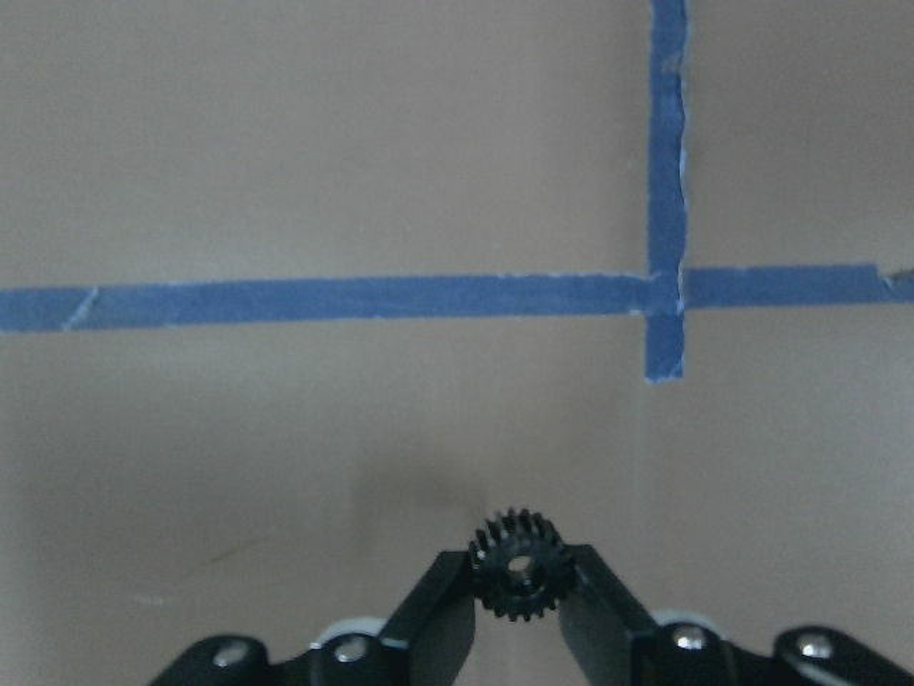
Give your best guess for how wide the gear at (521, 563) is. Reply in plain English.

Just about 21 mm.

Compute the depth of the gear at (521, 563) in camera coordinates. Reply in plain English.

Roughly 142 mm from the viewpoint.

